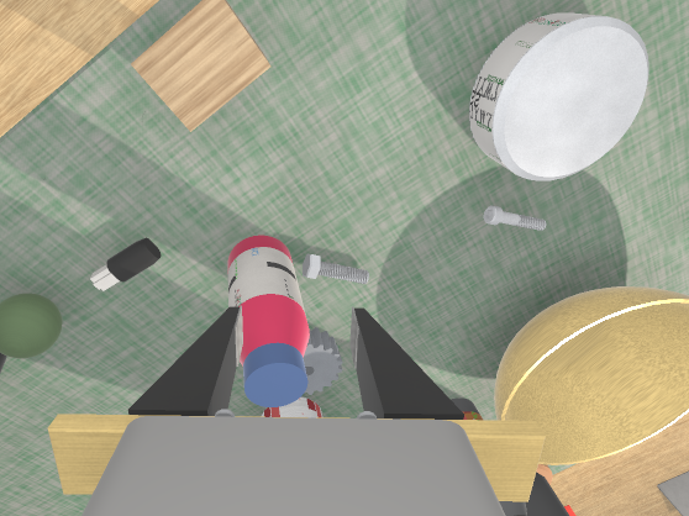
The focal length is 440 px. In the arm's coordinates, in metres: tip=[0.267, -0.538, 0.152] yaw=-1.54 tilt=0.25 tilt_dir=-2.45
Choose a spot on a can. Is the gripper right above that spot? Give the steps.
Can: pixel (558, 94)
Going straight down, the gripper lands at: (270, 201)
Gap right in the image ≈ 0.147 m
Gap up in the image ≈ 0.068 m
Image right, in the arm's axes = (cos(yaw), sin(yaw)) = (cos(-1.54), sin(-1.54)) = (0.031, -1.000)
Image up, in the arm's axes = (-sin(yaw), cos(yaw)) = (1.000, 0.031)
Move = gap right × image right + gap up × image up = 0.147 × (0.031, -1.000) + 0.068 × (1.000, 0.031) = (0.073, -0.145) m
Target = tip + move = (0.267, -0.538) + (0.073, -0.145) = (0.340, -0.683) m
Distance to move = √(0.073² + (-0.145)²) = 0.162 m
Lined up (within 0.02 m)? 0.162 ≥ 0.02, so no
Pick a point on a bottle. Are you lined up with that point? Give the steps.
Bottle: pixel (269, 321)
Going straight down, the gripper lands at: (270, 201)
Gap right in the image ≈ -0.009 m
Gap up in the image ≈ -0.027 m
Image right, in the arm's axes = (cos(yaw), sin(yaw)) = (cos(-1.54), sin(-1.54)) = (0.031, -1.000)
Image up, in the arm's axes = (-sin(yaw), cos(yaw)) = (1.000, 0.031)
Move = gap right × image right + gap up × image up = -0.009 × (0.031, -1.000) + (-0.027) × (1.000, 0.031) = (-0.027, 0.008) m
Target = tip + move = (0.267, -0.538) + (-0.027, 0.008) = (0.240, -0.530) m
Distance to move = √((-0.027)² + 0.008²) = 0.028 m
Lined up (within 0.02 m)? 0.028 ≥ 0.02, so no
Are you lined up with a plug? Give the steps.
Plug: pixel (126, 264)
Going straight down, the gripper lands at: (270, 201)
Gap right in the image ≈ -0.090 m
Gap up in the image ≈ -0.031 m
Image right, in the arm's axes = (cos(yaw), sin(yaw)) = (cos(-1.54), sin(-1.54)) = (0.031, -1.000)
Image up, in the arm's axes = (-sin(yaw), cos(yaw)) = (1.000, 0.031)
Move = gap right × image right + gap up × image up = -0.090 × (0.031, -1.000) + (-0.031) × (1.000, 0.031) = (-0.034, 0.089) m
Target = tip + move = (0.267, -0.538) + (-0.034, 0.089) = (0.233, -0.449) m
Distance to move = √((-0.034)² + 0.089²) = 0.095 m
Lined up (within 0.02 m)? 0.095 ≥ 0.02, so no
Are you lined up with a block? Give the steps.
Block: pixel (201, 61)
Going straight down, the gripper lands at: (270, 201)
Gap right in the image ≈ -0.031 m
Gap up in the image ≈ 0.087 m
Image right, in the arm's axes = (cos(yaw), sin(yaw)) = (cos(-1.54), sin(-1.54)) = (0.031, -1.000)
Image up, in the arm's axes = (-sin(yaw), cos(yaw)) = (1.000, 0.031)
Move = gap right × image right + gap up × image up = -0.031 × (0.031, -1.000) + 0.087 × (1.000, 0.031) = (0.086, 0.034) m
Target = tip + move = (0.267, -0.538) + (0.086, 0.034) = (0.353, -0.504) m
Distance to move = √(0.086² + 0.034²) = 0.092 m
Lined up (within 0.02 m)? 0.092 ≥ 0.02, so no
